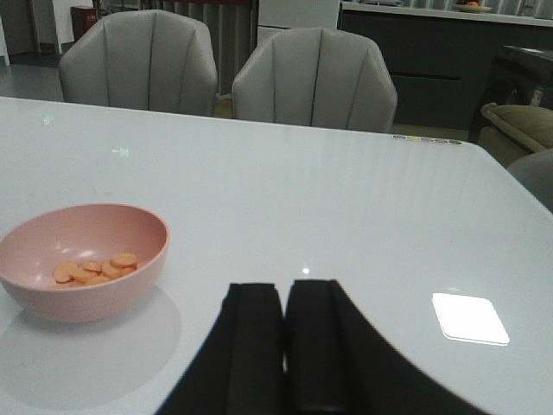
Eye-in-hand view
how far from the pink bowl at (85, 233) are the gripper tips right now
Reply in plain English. Straight-line range from the fingertips to the pink bowl at (85, 233): 0.345 meters.
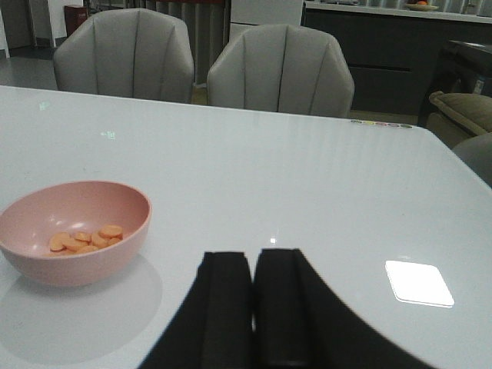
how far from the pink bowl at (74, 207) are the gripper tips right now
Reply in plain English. Straight-line range from the fingertips to the pink bowl at (74, 207): 0.345 meters.
